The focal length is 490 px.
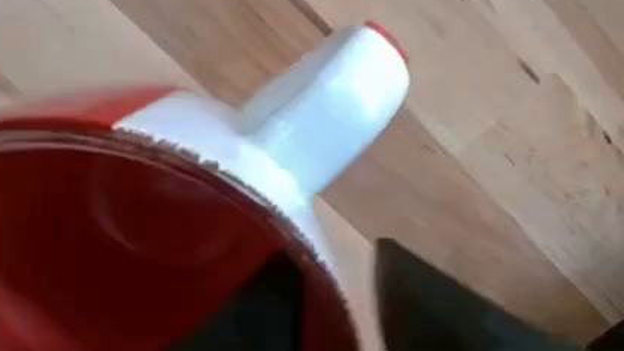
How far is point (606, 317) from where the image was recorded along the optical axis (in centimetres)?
20.5

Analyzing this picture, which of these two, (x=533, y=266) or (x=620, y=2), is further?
(x=533, y=266)

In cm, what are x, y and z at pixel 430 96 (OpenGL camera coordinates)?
(4.2, 2.8, -17.3)

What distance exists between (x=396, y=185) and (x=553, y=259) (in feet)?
0.235

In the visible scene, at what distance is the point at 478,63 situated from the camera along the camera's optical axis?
17.0 centimetres

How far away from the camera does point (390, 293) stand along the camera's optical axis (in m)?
0.093

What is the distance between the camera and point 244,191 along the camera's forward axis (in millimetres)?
75

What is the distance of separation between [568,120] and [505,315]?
13.2 centimetres

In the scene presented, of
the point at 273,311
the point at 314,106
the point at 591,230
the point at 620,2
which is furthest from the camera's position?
the point at 591,230

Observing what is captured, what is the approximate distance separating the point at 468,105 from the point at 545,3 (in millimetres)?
41

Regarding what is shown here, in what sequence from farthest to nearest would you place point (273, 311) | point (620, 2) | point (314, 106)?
point (620, 2) > point (314, 106) > point (273, 311)

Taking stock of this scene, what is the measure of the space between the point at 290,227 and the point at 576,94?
14.0 centimetres

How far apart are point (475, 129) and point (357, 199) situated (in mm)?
50

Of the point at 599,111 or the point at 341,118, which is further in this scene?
the point at 599,111

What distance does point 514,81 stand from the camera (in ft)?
0.566

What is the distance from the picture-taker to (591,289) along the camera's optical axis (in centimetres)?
20.0

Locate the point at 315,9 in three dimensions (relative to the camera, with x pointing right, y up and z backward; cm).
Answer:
(0.1, 5.5, -16.3)

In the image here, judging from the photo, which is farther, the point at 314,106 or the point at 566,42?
the point at 566,42

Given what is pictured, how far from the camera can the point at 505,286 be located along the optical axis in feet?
0.652

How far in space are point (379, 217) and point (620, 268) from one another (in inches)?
3.98

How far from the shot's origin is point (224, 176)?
7.4 cm

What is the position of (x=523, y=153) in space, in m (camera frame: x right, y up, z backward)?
(0.078, 0.008, -0.181)

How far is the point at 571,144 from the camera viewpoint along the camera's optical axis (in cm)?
18.1
